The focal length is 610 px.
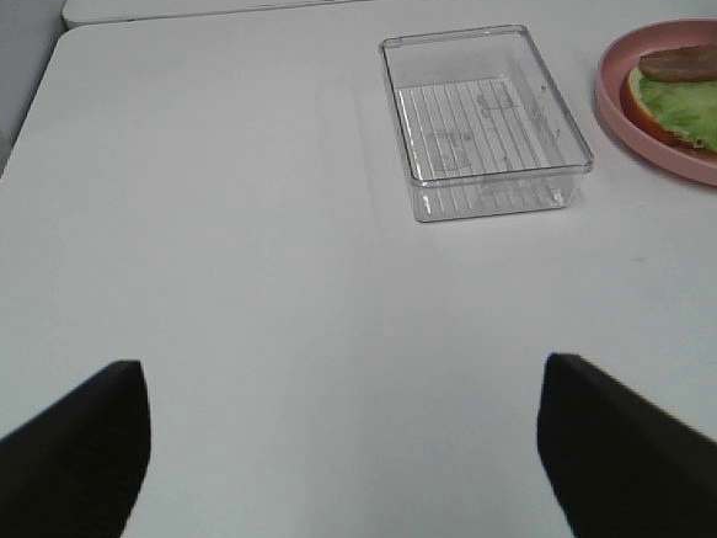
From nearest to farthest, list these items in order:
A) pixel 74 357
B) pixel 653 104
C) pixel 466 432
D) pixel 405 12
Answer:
pixel 466 432, pixel 74 357, pixel 653 104, pixel 405 12

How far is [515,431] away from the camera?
0.369 meters

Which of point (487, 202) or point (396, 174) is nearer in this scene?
point (487, 202)

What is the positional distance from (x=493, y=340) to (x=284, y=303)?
0.146m

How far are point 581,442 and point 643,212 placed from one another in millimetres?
417

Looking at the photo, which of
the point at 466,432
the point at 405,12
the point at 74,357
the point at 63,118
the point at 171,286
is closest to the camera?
the point at 466,432

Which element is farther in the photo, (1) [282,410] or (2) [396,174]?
(2) [396,174]

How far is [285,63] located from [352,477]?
1.392ft

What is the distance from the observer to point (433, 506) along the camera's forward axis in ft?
1.130

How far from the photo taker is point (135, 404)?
0.370 ft

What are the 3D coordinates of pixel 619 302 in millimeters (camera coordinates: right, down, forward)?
(178, 22, 424)

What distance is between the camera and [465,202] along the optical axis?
470 mm

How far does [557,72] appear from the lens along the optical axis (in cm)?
58.8

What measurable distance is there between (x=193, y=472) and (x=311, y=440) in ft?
0.232

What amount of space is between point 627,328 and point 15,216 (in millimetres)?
473

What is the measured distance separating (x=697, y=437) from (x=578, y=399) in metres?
0.020

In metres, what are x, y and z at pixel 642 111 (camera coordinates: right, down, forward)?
(0.239, -0.133, 0.516)

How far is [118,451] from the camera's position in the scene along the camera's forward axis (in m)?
0.105

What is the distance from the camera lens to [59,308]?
43.5 cm

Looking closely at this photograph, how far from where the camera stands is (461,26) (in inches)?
25.30

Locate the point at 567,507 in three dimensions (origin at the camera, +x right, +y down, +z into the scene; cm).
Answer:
(3.7, 4.3, 11.3)

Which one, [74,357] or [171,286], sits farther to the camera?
[171,286]

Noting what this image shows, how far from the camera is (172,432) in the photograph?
14.79 inches
